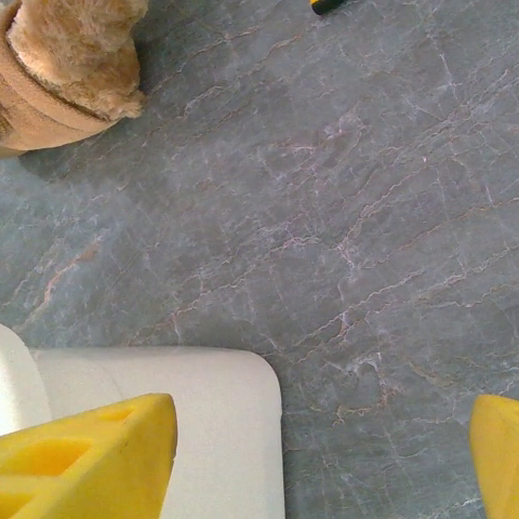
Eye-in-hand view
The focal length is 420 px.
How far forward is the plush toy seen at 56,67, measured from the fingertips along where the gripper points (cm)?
Approximately 25.3 cm.

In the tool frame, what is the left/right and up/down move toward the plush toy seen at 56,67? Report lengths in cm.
18.7 cm left / 6.3 cm up.

